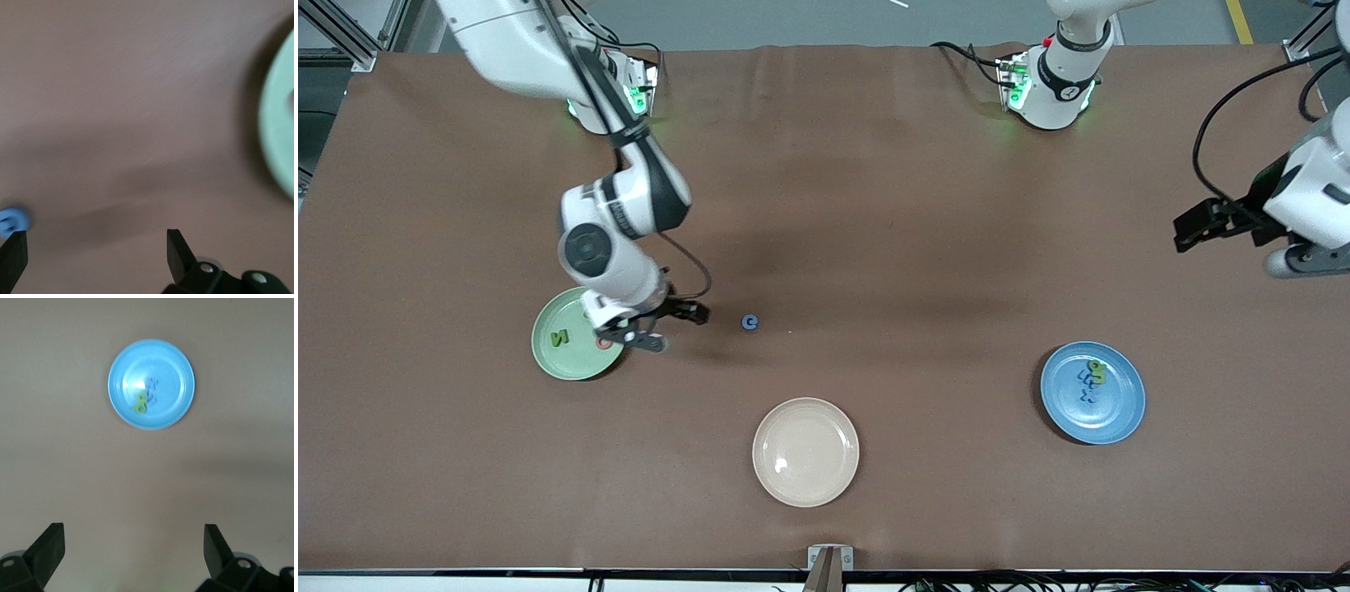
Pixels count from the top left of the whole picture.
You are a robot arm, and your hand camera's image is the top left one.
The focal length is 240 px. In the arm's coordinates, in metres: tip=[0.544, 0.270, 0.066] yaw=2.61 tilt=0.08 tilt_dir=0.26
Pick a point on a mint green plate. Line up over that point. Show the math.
Mint green plate: pixel (283, 141)
Spot straight below the gripper: (104, 196)
Error right in the picture ≈ 0.159 m
Error up in the picture ≈ 0.055 m
Picture right, in the arm's axes = (cos(yaw), sin(yaw)) = (cos(2.61), sin(2.61)) = (-0.862, 0.507)
Picture up, in the arm's axes = (-sin(yaw), cos(yaw)) = (-0.507, -0.862)
Move = error right × picture right + error up × picture up = 0.159 × (-0.862, 0.507) + 0.055 × (-0.507, -0.862) = (-0.165, 0.033) m
New position = tip + move = (0.544, 0.270) + (-0.165, 0.033) = (0.379, 0.303) m
Distance to move = √((-0.165)² + 0.033²) = 0.168 m
Lined up already (within 0.02 m)? 0.168 ≥ 0.02, so no
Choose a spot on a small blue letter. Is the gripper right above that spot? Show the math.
Small blue letter: pixel (10, 221)
Spot straight below the gripper: (104, 196)
Error right in the picture ≈ -0.093 m
Error up in the picture ≈ -0.025 m
Picture right, in the arm's axes = (cos(yaw), sin(yaw)) = (cos(2.61), sin(2.61)) = (-0.862, 0.507)
Picture up, in the arm's axes = (-sin(yaw), cos(yaw)) = (-0.507, -0.862)
Move = error right × picture right + error up × picture up = -0.093 × (-0.862, 0.507) + (-0.025) × (-0.507, -0.862) = (0.093, -0.026) m
New position = tip + move = (0.544, 0.270) + (0.093, -0.026) = (0.637, 0.244) m
Distance to move = √(0.093² + (-0.026)²) = 0.097 m
Lined up (within 0.02 m)? 0.097 ≥ 0.02, so no
